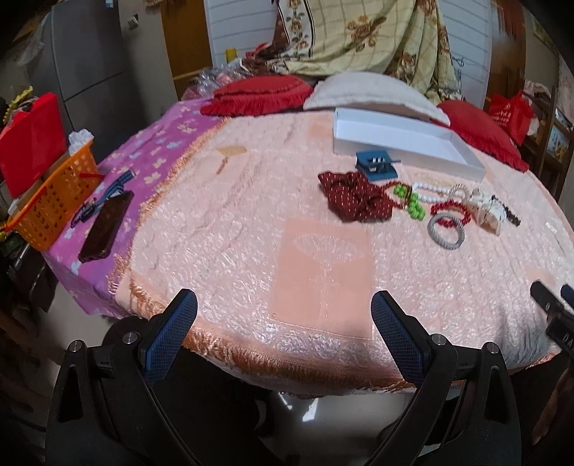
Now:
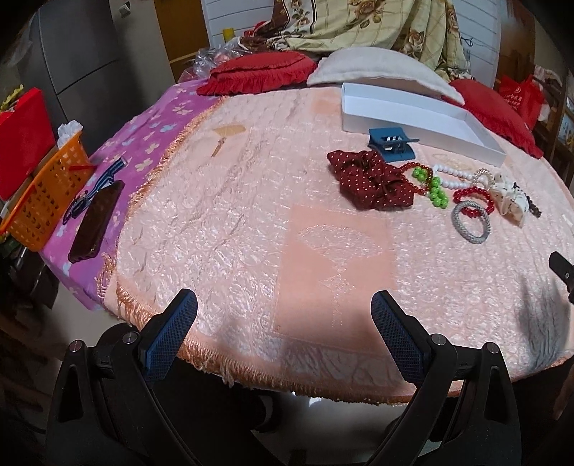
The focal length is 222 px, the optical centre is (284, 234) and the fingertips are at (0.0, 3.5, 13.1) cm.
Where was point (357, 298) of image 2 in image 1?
[341, 292]
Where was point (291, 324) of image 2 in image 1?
[285, 313]
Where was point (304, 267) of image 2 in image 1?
[296, 267]
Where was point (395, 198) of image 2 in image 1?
[375, 211]
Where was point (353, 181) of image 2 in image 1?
[339, 197]
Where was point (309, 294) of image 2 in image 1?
[300, 289]
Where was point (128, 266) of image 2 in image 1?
[142, 264]
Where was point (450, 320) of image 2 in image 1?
[424, 312]
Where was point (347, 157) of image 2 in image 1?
[334, 178]
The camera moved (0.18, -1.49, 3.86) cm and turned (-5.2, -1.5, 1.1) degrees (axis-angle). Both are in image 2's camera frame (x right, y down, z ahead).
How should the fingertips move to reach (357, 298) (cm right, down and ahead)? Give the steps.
In image 1: (341, 292)
Lens distortion: small
Without the rotation = (341, 292) rotated by (5.2, 1.5, -1.1) degrees = (347, 270)
Disparity in y = 270 - 298 = -28 px
Pixels from centre = 270 - 234 = 36 px
Depth = (focal length * move down - pixels from centre * move ahead) / disparity = (222 * (-1.49) - 36 * 3.86) / (-28) = (-330.78 - 138.96) / (-28) = -469.74 / (-28) = 16.8 cm
Right of the camera ≈ 6.0 cm
Down from the camera ≈ 5.2 cm
From the fingertips = (right, down, depth) - fingertips = (6.0, 5.2, 16.8) - (0.0, 3.5, 13.1) = (6.0, 1.7, 3.7) cm
Between the fingers? no
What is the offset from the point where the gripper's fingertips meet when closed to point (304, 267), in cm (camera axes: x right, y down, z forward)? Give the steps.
In image 1: (296, 267)
Lens distortion: small
Without the rotation = (296, 267) rotated by (5.2, 1.5, -1.1) degrees = (302, 246)
Disparity in y = 246 - 267 = -21 px
Pixels from centre = 246 - 234 = 12 px
Depth = (focal length * move down - pixels from centre * move ahead) / disparity = (222 * (-1.49) - 12 * 3.86) / (-21) = (-330.78 - 46.32) / (-21) = -377.1 / (-21) = 18.0 cm
Right of the camera = (x - centre x) * depth / focal length = (304 - 284) * 18.0 / 222 = 1.6 cm
Down from the camera = (y - centre y) * depth / focal length = (267 - 234) * 18.0 / 222 = 2.7 cm
From the fingertips = (right, down, depth) - fingertips = (1.6, 2.7, 18.0) - (0.0, 3.5, 13.1) = (1.6, -0.8, 4.9) cm
Between the fingers? no
